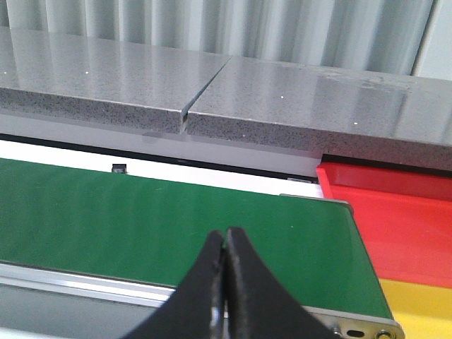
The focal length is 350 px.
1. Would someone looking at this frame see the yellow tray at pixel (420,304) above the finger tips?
no
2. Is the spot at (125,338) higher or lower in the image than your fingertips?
lower
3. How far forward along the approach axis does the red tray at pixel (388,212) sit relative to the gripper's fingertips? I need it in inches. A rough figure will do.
13in
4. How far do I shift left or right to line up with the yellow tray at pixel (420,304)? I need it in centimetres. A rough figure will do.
right by 18cm
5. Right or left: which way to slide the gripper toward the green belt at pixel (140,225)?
left
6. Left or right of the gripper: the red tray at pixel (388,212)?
right
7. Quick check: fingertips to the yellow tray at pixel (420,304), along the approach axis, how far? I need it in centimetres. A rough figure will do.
16cm
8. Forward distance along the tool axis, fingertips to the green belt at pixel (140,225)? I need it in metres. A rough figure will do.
0.17m
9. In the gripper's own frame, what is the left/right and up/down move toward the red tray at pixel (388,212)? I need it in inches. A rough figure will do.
right by 9in and down by 7in
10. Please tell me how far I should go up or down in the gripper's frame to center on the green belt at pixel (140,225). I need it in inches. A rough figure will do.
down by 4in
